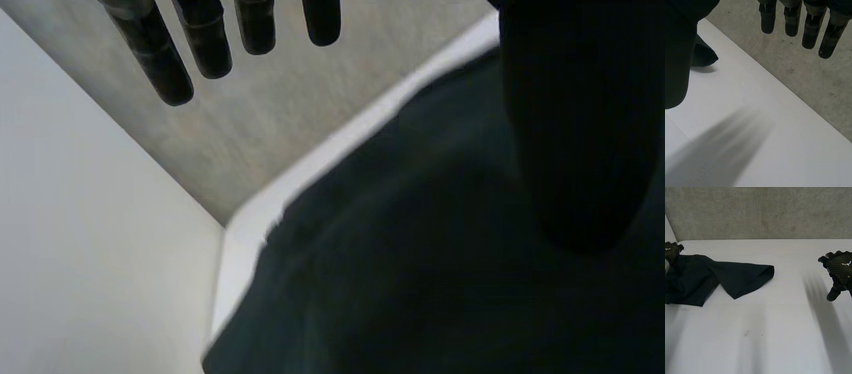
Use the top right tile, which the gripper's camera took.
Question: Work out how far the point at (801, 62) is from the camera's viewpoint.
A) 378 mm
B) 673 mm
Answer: B

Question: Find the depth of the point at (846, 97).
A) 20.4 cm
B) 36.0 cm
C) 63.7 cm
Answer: C

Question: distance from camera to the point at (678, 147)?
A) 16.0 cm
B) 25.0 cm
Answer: B

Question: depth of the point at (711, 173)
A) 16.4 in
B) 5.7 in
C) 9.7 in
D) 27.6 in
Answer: C

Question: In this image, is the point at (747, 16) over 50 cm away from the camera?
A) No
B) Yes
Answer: B

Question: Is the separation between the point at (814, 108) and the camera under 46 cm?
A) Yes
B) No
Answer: B

